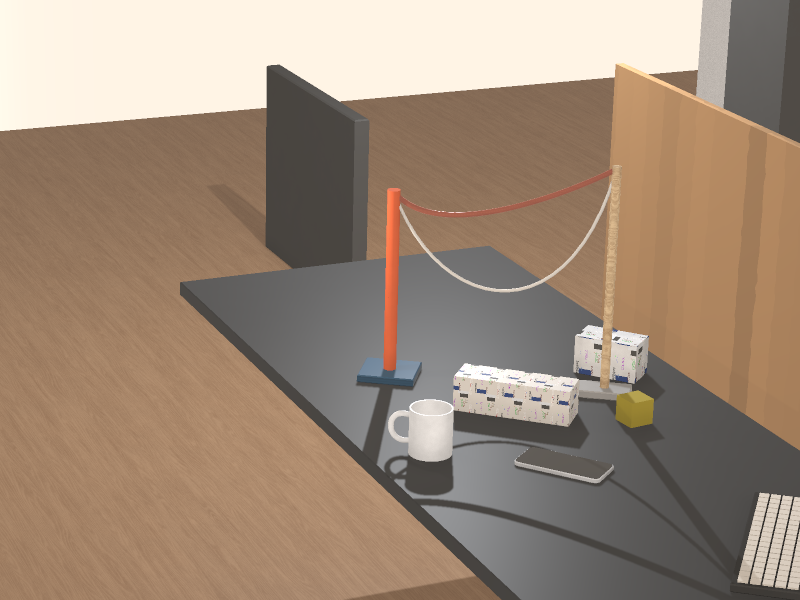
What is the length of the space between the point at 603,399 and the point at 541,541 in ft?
2.064

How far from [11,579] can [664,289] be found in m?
1.537

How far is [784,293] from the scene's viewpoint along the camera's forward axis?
4551 millimetres

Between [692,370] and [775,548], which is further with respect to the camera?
[692,370]

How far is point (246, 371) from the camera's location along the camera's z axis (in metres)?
6.090

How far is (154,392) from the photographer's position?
5933 mm

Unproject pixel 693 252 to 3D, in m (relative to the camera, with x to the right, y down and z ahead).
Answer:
(0.621, -0.100, 4.854)

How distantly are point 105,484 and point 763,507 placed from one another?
2082 mm

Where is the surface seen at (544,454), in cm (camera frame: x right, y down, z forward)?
(24.9, 26.6, 395.0)

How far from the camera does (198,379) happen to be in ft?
19.774

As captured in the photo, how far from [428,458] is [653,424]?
0.448 m

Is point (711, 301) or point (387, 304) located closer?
point (387, 304)

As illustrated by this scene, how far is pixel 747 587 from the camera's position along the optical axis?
11.408 ft

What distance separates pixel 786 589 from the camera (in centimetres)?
347.0

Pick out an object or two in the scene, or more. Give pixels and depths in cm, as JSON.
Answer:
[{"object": "phone", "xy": [564, 465], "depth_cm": 390.7}, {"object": "box", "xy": [516, 394], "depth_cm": 410.2}]

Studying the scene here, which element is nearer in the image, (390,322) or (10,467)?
(390,322)

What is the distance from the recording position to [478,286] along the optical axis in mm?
4215

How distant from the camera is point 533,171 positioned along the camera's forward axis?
795.7 centimetres
